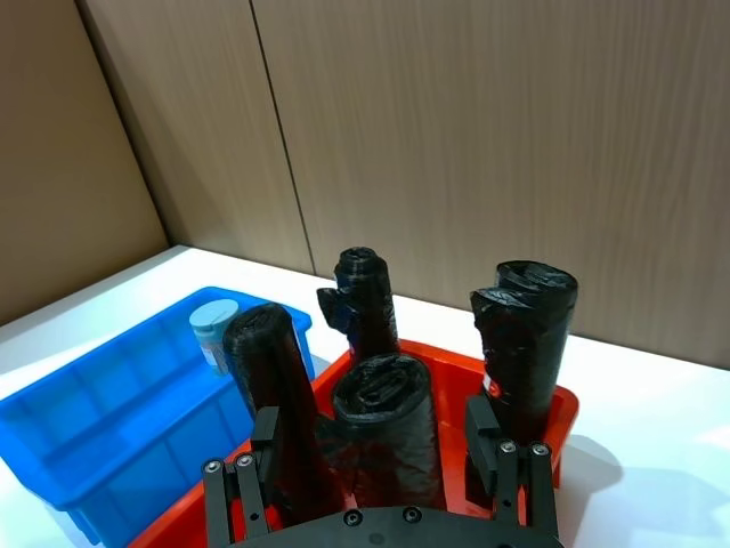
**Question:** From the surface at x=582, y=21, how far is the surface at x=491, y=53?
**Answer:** Approximately 75 millimetres.

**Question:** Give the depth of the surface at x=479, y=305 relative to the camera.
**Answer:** It's roughly 263 millimetres from the lens.

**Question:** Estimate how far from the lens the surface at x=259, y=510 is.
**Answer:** 123 millimetres from the camera.

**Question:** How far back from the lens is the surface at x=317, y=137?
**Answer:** I'd estimate 555 millimetres.

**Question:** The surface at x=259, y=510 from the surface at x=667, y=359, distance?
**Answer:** 422 millimetres

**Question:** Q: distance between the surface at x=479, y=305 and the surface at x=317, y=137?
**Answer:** About 368 millimetres apart.

